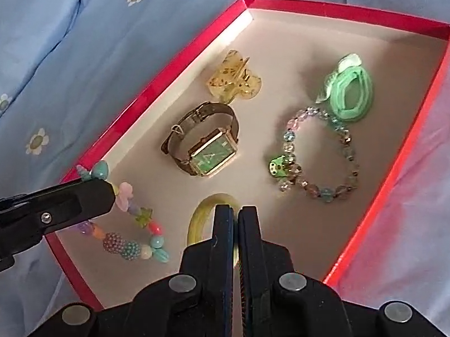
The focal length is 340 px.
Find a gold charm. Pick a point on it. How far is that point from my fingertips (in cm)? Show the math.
Where the fingertips would meet: pixel (233, 220), depth: about 12.9 cm
Gold charm: pixel (231, 82), depth: about 26.2 cm
Forward = object depth - fingertip depth = 26.2 - 12.9 = 13.3 cm
Right of the fingertips: about -0.1 cm
Down from the fingertips: about -7.0 cm
Distance = sqrt(forward^2 + right^2 + down^2) = sqrt(13.3^2 + (-0.1)^2 + (-7.0)^2) = 15.0 cm
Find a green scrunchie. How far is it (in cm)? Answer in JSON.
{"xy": [349, 72], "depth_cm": 22.9}
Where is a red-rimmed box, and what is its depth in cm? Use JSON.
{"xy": [290, 41], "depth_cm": 29.7}
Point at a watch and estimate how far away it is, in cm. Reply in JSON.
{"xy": [216, 149], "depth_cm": 23.2}
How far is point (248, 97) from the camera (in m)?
0.271
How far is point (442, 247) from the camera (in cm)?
13.8
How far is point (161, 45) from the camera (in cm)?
41.6
